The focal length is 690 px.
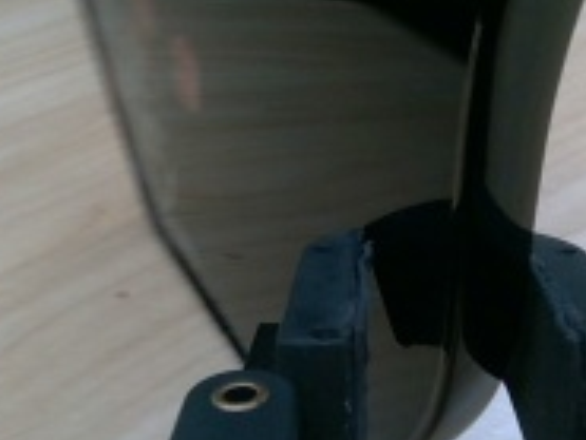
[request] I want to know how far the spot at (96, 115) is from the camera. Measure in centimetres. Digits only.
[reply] 29.7
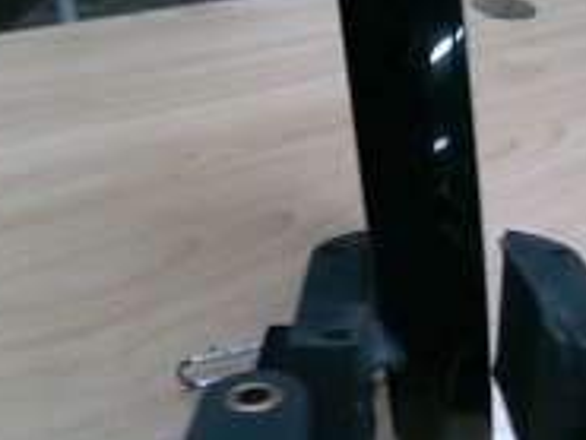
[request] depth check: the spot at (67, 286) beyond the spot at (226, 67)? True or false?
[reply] false
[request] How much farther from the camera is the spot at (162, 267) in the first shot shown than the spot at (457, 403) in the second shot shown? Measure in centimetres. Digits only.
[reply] 12.8
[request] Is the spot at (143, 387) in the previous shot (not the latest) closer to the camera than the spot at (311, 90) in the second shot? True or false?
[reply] true
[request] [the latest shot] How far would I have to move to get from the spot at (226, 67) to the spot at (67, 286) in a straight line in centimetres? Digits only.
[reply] 18.8
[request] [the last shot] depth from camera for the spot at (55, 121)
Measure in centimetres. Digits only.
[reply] 36.0
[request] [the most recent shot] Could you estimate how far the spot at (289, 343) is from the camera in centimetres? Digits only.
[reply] 7.8
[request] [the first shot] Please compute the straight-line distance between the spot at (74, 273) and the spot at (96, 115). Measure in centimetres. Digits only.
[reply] 9.1
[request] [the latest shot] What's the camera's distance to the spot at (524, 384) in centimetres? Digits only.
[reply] 8.9
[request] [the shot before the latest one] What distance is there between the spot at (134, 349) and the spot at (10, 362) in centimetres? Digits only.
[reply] 3.6
